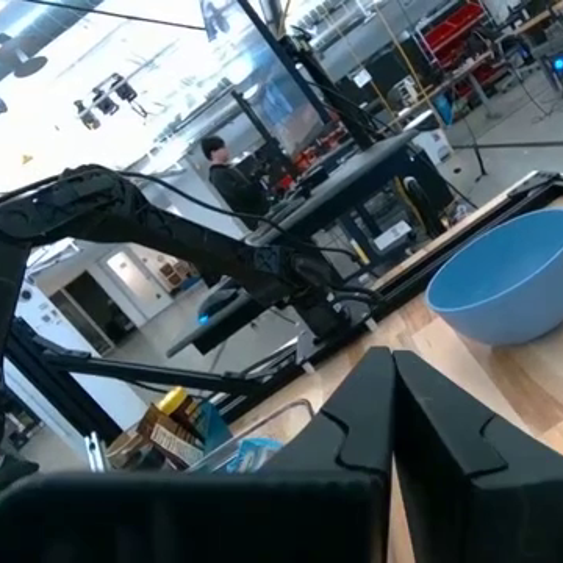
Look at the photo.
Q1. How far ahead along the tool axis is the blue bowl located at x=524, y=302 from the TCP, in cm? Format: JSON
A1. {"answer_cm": 26.8}

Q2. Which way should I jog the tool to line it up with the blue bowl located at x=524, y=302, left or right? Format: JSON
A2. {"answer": "right"}

